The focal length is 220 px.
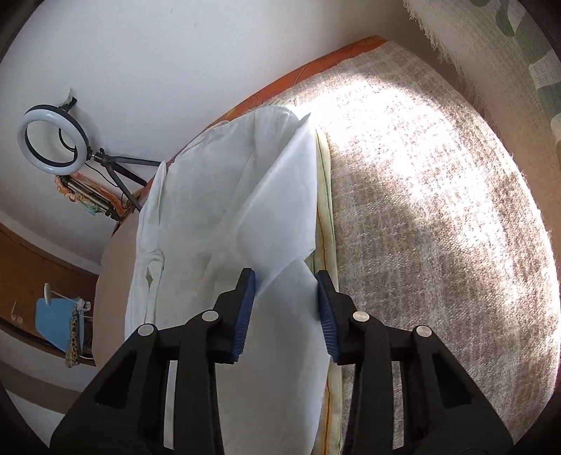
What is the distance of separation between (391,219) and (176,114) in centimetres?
44.2

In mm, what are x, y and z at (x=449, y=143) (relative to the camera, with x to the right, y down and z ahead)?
(121, -55, 113)

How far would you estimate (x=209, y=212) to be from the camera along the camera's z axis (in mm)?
228

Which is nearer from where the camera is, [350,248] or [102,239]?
[350,248]

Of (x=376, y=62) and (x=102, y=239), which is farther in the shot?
(x=102, y=239)

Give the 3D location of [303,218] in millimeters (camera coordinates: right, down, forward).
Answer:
(13, -1, 127)

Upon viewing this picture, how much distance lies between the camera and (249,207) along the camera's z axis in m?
0.130

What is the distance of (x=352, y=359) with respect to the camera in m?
0.062

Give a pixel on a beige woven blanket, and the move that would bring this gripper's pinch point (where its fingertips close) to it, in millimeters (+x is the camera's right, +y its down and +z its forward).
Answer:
[438, 209], offset (94, -43, -24)

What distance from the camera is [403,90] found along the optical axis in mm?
154

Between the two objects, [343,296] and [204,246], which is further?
[204,246]

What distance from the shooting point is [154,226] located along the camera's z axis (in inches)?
11.45

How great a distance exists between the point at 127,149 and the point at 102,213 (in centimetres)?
51.8

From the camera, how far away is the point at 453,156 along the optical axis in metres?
0.109

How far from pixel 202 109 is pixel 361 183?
36.9cm

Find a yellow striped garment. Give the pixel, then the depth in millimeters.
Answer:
[324,195], 156 millimeters

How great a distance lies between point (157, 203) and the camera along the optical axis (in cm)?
31.3

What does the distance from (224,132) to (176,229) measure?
146 mm

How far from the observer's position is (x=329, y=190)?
0.156 meters

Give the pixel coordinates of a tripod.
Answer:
(52,143)
